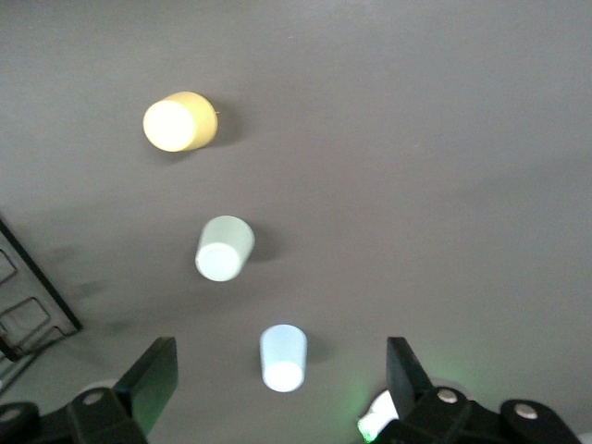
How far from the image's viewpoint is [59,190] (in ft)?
1.65

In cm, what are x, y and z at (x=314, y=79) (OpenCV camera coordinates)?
(2.2, -19.2, 47.4)

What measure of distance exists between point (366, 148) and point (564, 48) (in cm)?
29.3

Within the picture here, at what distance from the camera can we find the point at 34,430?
9.6 cm

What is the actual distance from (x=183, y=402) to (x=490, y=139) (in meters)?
0.68

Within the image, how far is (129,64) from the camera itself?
1.490 ft

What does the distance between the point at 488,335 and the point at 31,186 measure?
775 mm

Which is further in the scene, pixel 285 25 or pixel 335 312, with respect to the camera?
pixel 335 312

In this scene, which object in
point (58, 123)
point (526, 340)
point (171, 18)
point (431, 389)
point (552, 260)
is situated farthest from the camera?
point (526, 340)

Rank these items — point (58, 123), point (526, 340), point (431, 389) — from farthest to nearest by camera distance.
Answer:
point (526, 340), point (58, 123), point (431, 389)

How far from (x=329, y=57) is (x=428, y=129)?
171mm

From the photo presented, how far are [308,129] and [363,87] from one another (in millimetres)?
92

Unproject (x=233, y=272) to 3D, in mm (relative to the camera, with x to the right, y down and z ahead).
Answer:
(-85, 64, 469)

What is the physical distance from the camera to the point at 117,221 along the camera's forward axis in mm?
525

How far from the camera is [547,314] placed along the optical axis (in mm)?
632

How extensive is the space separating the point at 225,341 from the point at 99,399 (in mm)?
532

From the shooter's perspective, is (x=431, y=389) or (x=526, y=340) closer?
(x=431, y=389)

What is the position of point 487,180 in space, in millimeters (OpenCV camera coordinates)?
(286, -64, 538)

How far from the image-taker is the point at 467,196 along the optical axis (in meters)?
0.54

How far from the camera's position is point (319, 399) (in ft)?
2.19

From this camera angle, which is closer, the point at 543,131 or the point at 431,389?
the point at 431,389

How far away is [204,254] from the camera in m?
0.46

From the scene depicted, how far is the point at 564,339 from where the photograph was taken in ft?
2.14
